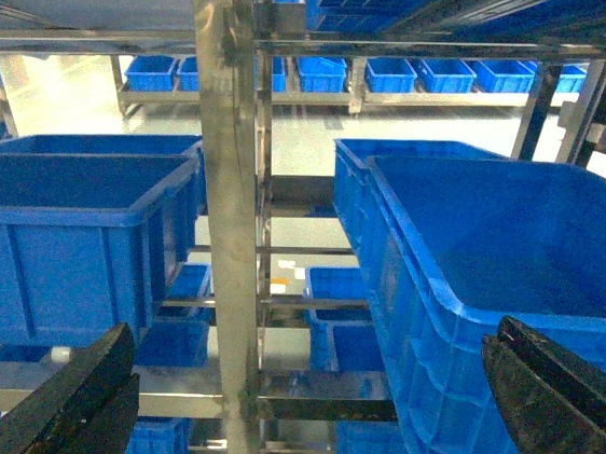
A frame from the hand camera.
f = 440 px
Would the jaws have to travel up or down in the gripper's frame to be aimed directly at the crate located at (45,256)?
Down
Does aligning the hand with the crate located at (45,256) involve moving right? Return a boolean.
False
